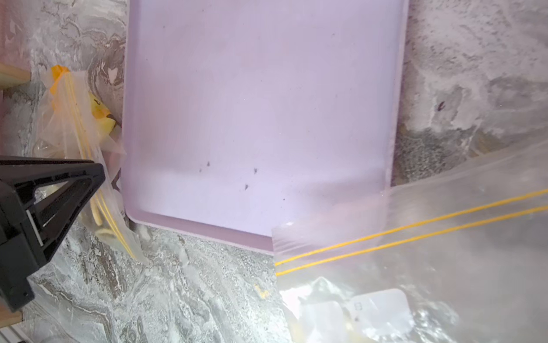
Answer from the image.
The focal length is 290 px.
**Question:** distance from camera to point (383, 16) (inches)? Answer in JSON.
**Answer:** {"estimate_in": 7.8}

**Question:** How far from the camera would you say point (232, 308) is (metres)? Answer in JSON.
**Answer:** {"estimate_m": 0.241}

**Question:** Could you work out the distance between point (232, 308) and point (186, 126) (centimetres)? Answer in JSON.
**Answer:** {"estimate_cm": 16.1}

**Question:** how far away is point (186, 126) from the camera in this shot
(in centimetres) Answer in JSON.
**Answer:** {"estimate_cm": 27.8}

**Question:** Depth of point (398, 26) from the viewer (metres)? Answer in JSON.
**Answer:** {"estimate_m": 0.192}

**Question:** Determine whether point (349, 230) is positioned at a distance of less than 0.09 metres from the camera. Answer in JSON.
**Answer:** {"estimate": false}

